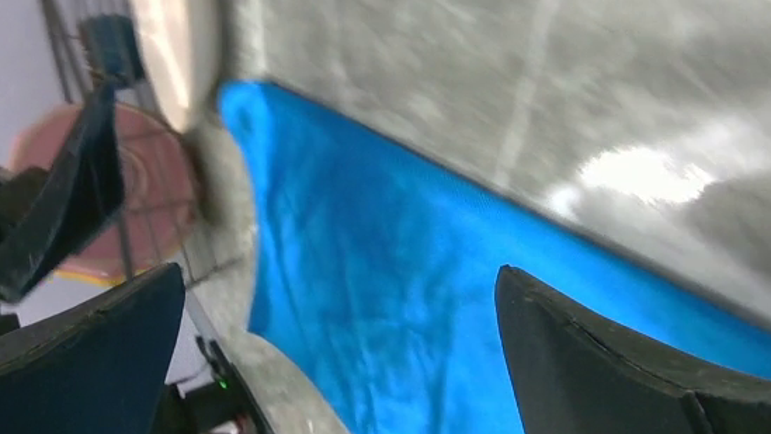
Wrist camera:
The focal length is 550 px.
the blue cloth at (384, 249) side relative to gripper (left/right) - right
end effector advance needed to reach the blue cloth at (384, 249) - 93 millimetres
